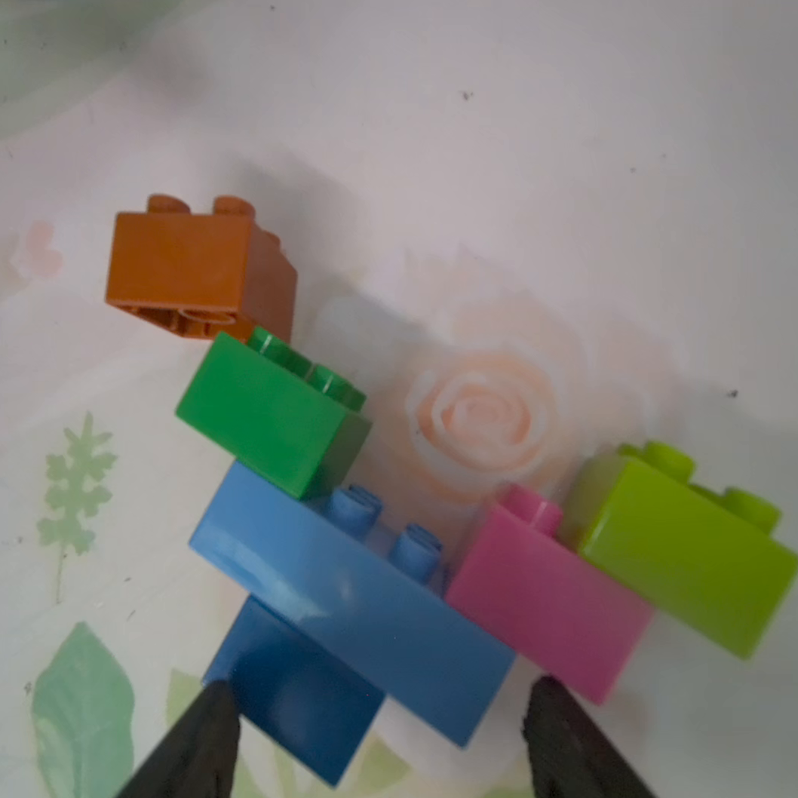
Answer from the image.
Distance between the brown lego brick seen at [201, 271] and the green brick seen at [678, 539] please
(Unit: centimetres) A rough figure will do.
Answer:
Around 11 centimetres
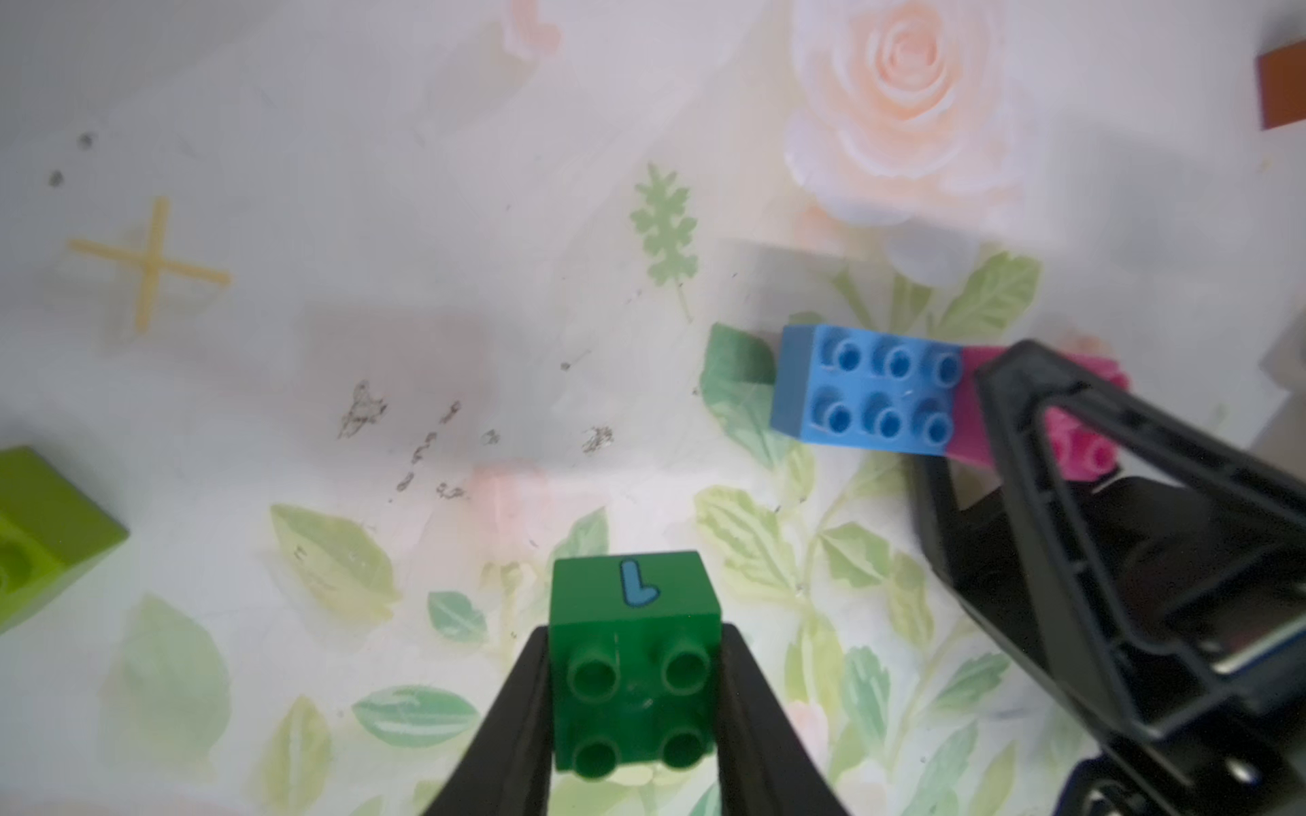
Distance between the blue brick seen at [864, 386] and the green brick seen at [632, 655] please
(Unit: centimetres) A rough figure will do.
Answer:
Around 10 centimetres
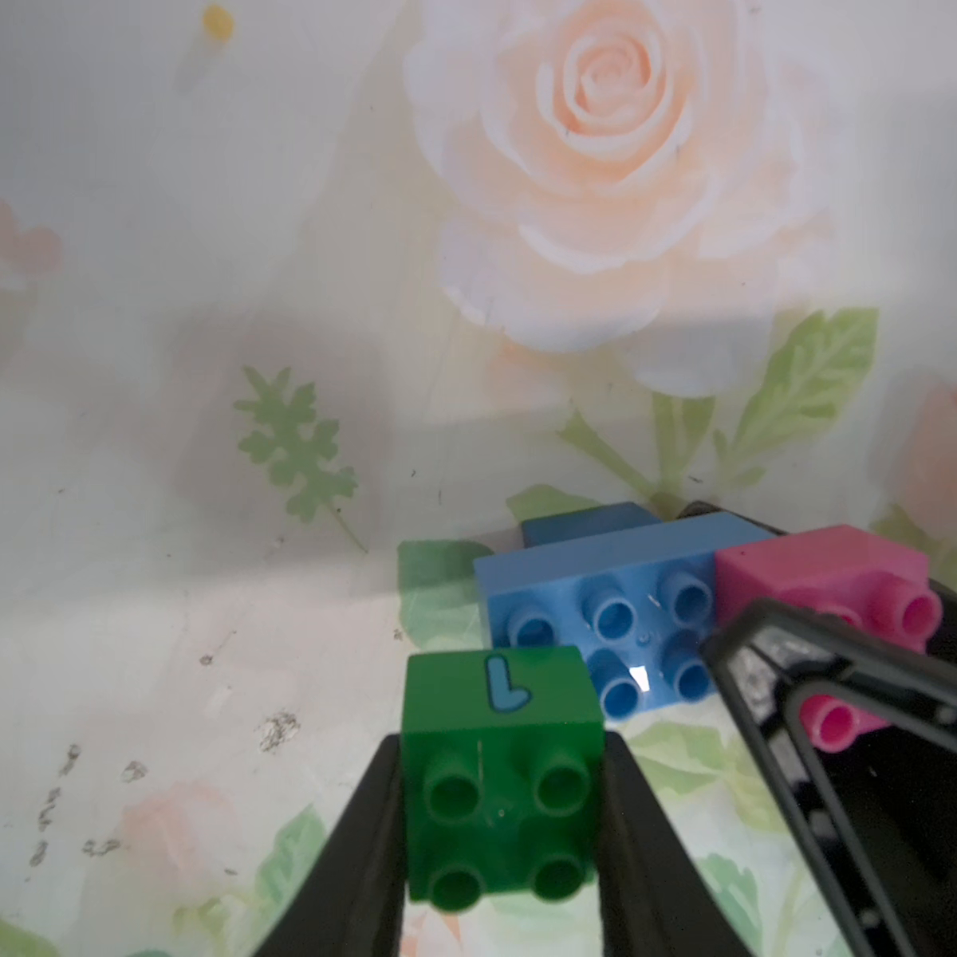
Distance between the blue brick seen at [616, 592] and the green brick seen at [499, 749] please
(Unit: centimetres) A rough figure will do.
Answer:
Around 4 centimetres
